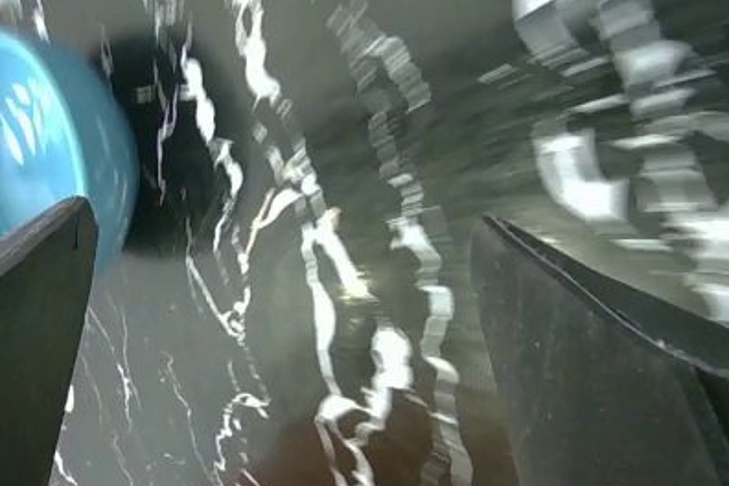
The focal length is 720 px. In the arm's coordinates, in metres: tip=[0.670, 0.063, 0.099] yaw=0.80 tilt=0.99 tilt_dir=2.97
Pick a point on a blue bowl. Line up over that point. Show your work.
Blue bowl: at (32, 129)
Spot straight below the gripper: (462, 178)
Offset right in the picture ≈ -0.212 m
Offset up in the picture ≈ 0.003 m
Picture right, in the arm's axes = (cos(yaw), sin(yaw)) = (cos(0.80), sin(0.80)) = (0.697, 0.717)
Picture up, in the arm's axes = (-sin(yaw), cos(yaw)) = (-0.717, 0.697)
Move = offset right · picture right + offset up · picture up = -0.212 · (0.697, 0.717) + 0.003 · (-0.717, 0.697) = (-0.150, -0.150) m
New position = tip + move = (0.670, 0.063) + (-0.150, -0.150) = (0.520, -0.087) m
Distance to move = √((-0.150)² + (-0.150)²) = 0.212 m
Lined up already (within 0.02 m)? 0.212 ≥ 0.02, so no
